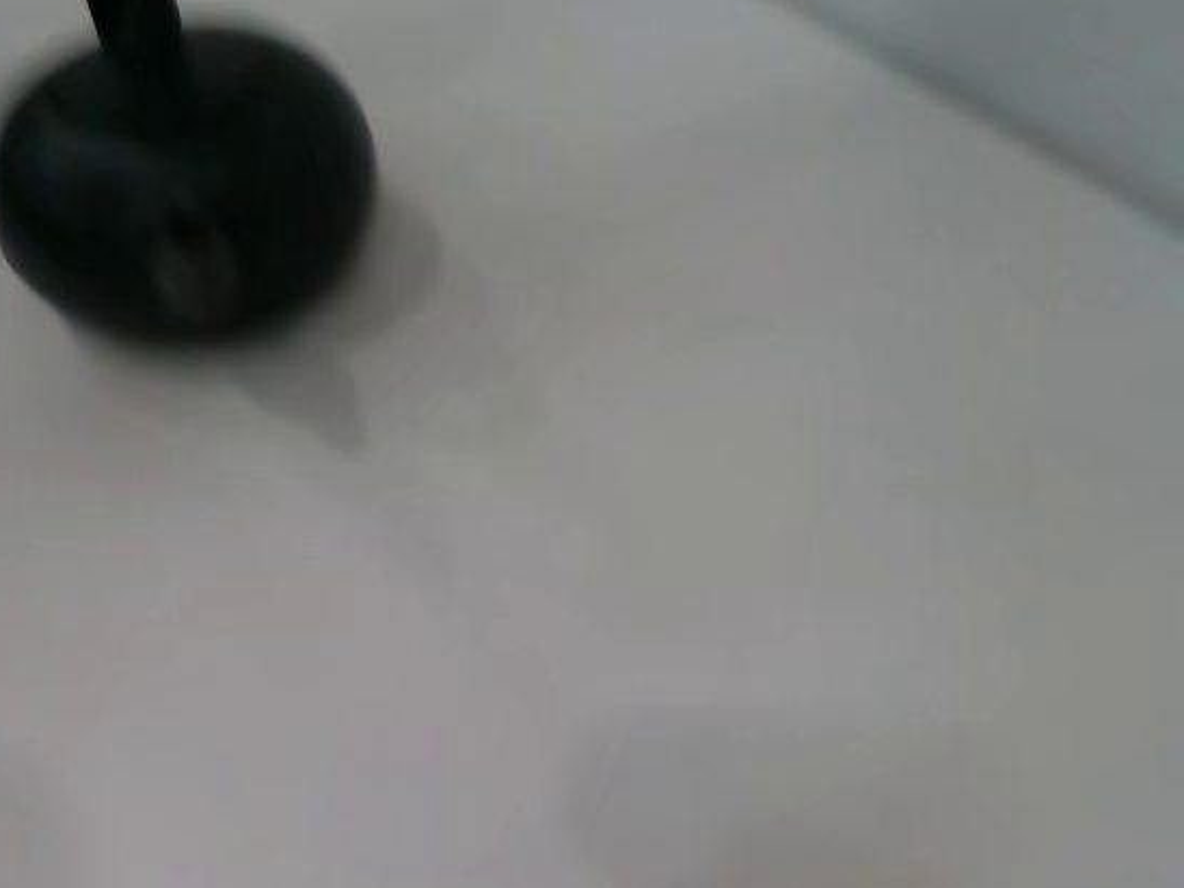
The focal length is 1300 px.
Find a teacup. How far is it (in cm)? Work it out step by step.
Location: (180, 180)
Edges: (36, 82), (373, 198)
Size in the image = √((373 - 36)² + (198 - 82)²) = 356 px
True size ≈ 11.3 cm
Distance = focal length · true size / size in the image = 1300 · 11.3 / 356 = 41.3 cm
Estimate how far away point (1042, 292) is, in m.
0.449
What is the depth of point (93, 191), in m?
0.401
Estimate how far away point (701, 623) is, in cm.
35.1
